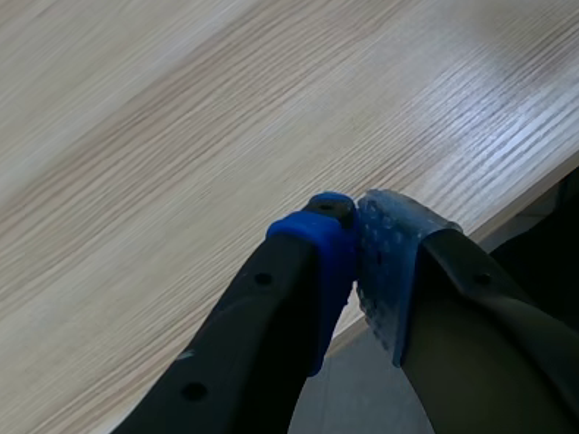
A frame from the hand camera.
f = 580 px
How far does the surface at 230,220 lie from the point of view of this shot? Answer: 300 mm
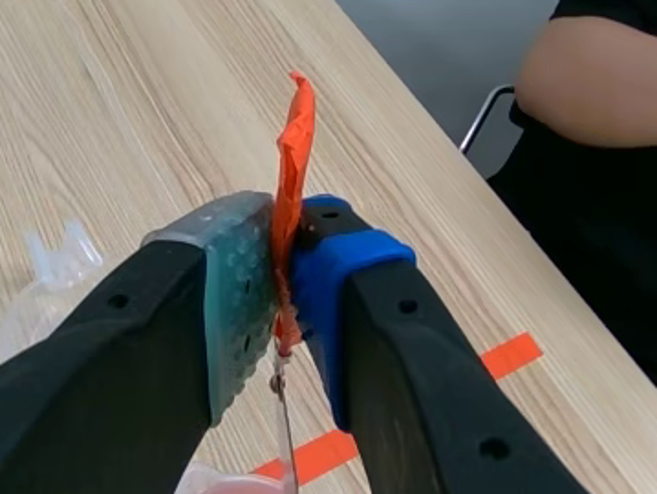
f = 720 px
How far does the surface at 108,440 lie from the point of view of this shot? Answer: 82 mm
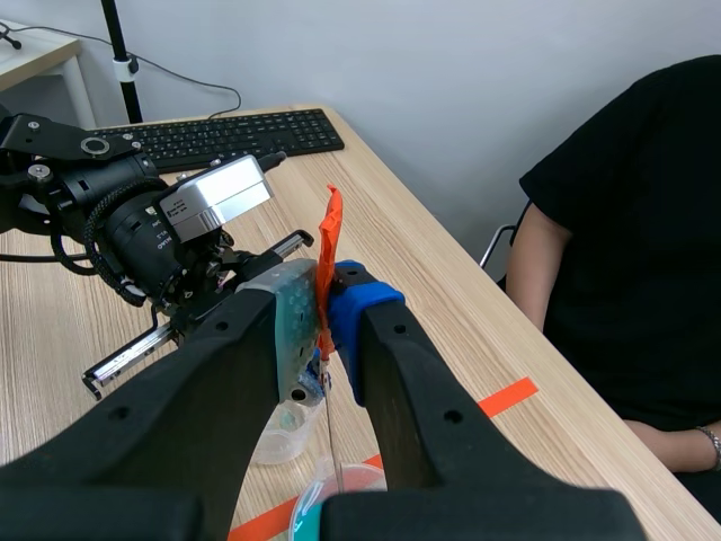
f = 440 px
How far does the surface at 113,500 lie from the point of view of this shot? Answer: 45 mm
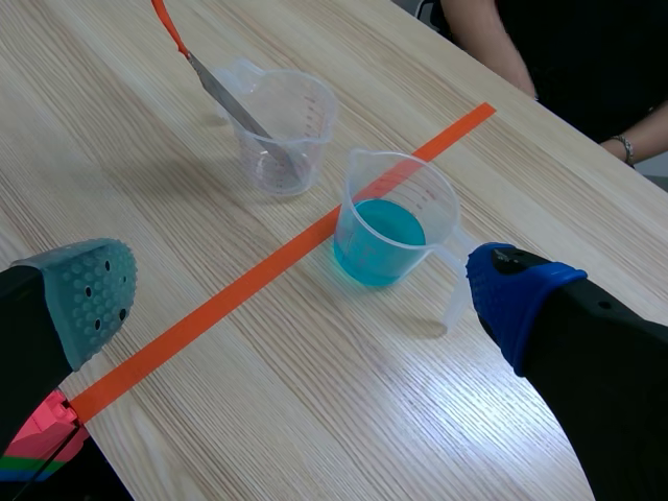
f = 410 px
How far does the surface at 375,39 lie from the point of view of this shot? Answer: 559 mm
